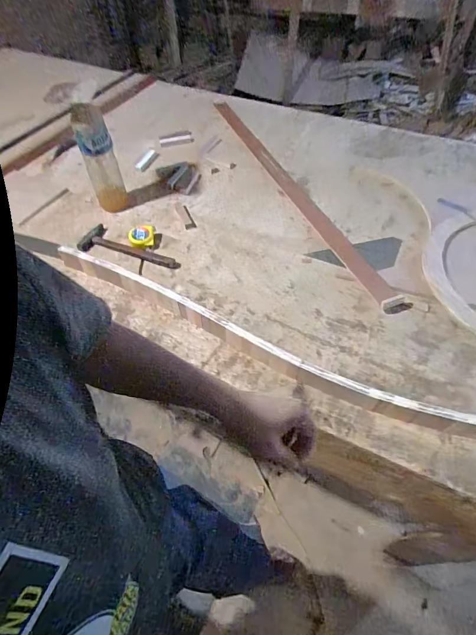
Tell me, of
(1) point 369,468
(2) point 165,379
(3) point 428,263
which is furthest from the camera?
(3) point 428,263

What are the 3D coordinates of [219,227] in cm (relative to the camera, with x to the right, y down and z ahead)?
(-5.3, -25.7, 105.8)

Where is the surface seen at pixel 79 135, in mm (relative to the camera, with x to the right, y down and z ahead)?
(-396, -455, 919)

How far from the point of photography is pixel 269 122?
1.390 metres

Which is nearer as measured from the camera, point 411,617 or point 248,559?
point 248,559

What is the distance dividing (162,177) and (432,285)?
87.8cm

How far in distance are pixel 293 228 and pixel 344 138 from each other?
56.1cm

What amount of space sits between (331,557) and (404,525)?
285 millimetres

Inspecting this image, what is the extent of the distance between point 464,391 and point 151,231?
845 mm

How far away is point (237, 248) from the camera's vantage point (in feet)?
3.347

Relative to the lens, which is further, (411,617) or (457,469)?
(411,617)

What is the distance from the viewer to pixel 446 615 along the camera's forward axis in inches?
45.89

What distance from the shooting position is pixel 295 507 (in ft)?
4.436

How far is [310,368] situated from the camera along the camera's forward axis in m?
0.720

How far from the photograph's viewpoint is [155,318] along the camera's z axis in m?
0.871

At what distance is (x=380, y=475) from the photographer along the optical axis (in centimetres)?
74.5

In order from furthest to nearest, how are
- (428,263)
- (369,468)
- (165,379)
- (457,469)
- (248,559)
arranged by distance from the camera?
(428,263), (248,559), (369,468), (457,469), (165,379)

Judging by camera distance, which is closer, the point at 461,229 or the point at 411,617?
the point at 461,229

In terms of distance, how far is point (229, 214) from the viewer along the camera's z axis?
43.05 inches

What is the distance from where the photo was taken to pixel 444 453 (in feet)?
2.195

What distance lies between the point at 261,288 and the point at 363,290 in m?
0.253

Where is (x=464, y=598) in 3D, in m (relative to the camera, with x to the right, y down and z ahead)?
(0.726, 0.900, 1.181)

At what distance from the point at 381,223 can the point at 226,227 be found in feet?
1.465
